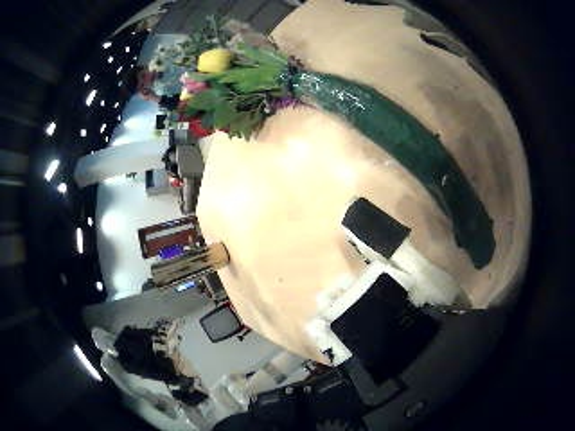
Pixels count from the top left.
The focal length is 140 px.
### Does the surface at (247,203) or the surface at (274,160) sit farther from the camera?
surface at (247,203)

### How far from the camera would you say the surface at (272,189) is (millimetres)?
240

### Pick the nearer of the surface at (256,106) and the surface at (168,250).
surface at (256,106)

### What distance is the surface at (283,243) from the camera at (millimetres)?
248

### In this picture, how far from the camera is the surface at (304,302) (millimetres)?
239

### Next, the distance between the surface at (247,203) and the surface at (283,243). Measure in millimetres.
129

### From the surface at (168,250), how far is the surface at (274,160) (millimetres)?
2044

